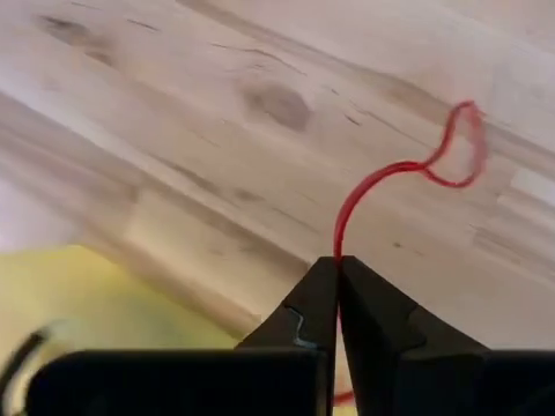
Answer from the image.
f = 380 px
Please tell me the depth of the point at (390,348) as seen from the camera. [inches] 2.3
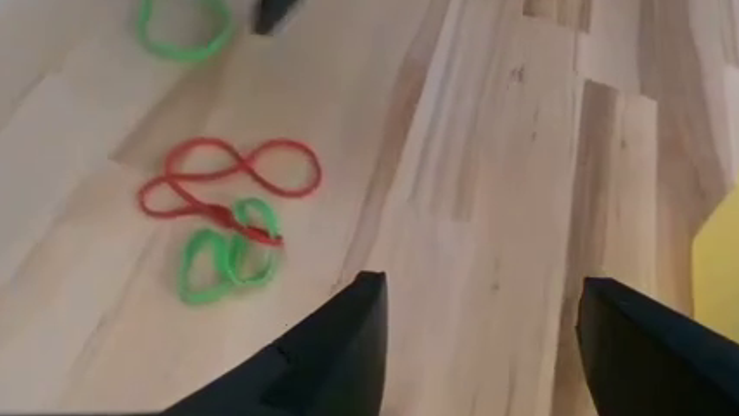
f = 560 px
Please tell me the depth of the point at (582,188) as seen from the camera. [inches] 10.8
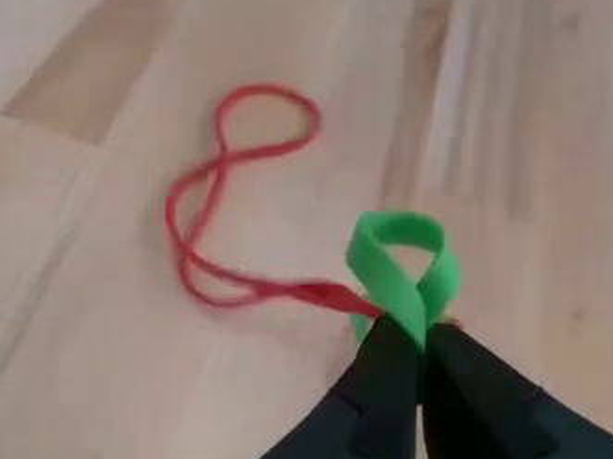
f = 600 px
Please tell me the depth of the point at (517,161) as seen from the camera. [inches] 7.9
